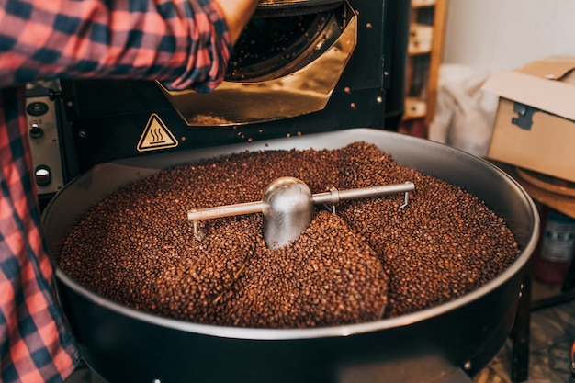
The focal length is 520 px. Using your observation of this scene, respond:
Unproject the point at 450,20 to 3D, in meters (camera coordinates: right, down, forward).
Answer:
(0.88, -0.92, 2.80)

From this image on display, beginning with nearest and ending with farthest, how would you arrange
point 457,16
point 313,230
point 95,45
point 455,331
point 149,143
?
point 95,45 → point 455,331 → point 313,230 → point 149,143 → point 457,16

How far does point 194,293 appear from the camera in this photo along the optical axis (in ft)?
3.03

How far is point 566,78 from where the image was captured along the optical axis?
169 cm

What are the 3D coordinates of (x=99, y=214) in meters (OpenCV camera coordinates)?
(-0.43, 0.05, 1.19)

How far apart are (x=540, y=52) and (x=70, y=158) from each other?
195 centimetres

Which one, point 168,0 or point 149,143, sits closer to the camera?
point 168,0

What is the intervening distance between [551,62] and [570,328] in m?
1.02

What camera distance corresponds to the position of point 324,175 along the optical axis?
4.29ft

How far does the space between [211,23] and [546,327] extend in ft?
6.10

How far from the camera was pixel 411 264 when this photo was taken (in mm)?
1017

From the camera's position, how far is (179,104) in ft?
3.88

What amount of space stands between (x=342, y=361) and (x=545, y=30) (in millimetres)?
1968

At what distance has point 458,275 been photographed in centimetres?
98

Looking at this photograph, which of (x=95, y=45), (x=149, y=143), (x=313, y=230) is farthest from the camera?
(x=149, y=143)

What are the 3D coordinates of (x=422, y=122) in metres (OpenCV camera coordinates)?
(0.74, -0.38, 2.87)

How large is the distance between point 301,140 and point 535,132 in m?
0.79

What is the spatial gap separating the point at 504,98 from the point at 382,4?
0.69 meters

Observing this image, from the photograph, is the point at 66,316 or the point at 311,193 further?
the point at 311,193

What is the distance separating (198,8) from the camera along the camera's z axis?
0.79 metres

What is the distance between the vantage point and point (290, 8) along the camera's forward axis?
1.11m

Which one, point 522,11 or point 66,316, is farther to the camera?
point 522,11

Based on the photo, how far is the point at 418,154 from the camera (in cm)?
135
